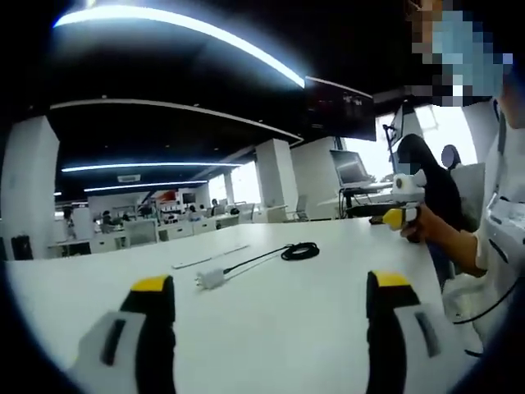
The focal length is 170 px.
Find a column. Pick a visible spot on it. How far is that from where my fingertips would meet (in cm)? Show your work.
Where the fingertips would meet: at (263, 263), depth ≈ 12.4 cm
Column: at (274, 158), depth ≈ 463.9 cm
Forward = object depth - fingertip depth = 463.9 - 12.4 = 451.5 cm
Right of the fingertips ≈ 20.1 cm
Down from the fingertips ≈ -109.7 cm
Total distance = √(forward² + right² + down²) = √(451.5² + 20.1² + (-109.7)²) = 465.1 cm
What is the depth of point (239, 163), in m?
6.293
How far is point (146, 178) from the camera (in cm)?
537.3
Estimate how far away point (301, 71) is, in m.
2.281
